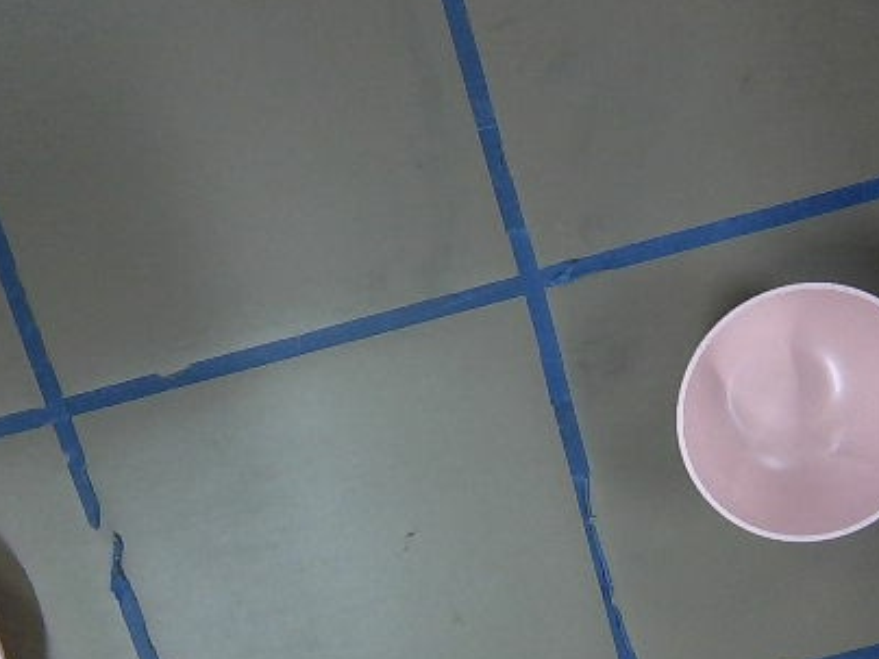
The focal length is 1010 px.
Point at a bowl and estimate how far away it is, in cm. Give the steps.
Pixel: (808, 423)
Edges: (809, 283), (809, 540)
Apparent span = 540 - 283 = 257 px
Physical span ≈ 12.2 cm
Depth = focal length · physical span / apparent span = 1010 · 12.2 / 257 = 47.9 cm
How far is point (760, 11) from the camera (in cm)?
47.4
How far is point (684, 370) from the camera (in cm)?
51.1
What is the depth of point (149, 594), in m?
0.524
